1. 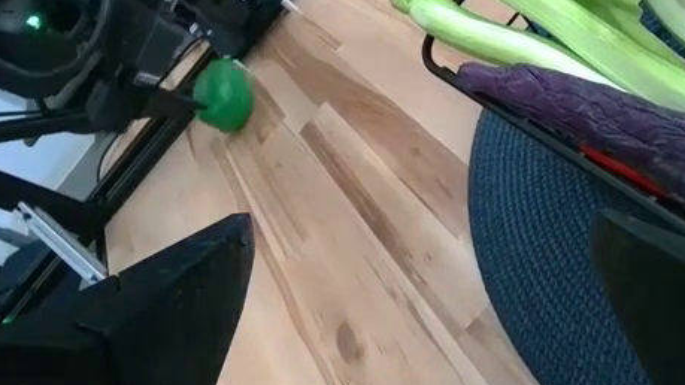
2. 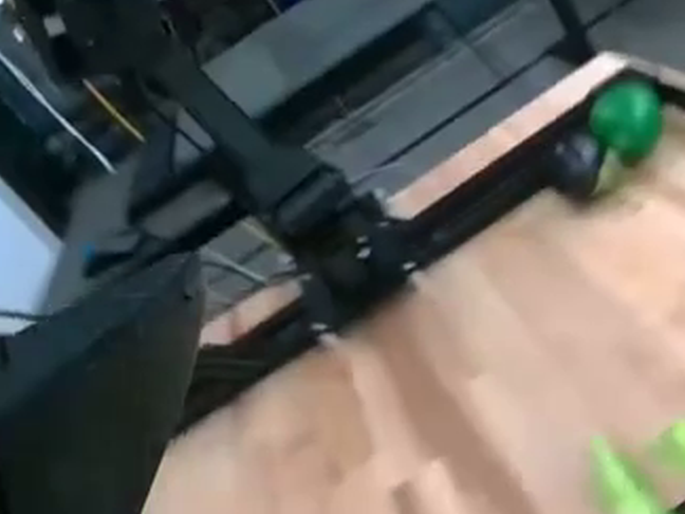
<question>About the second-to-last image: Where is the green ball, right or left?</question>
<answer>Left.</answer>
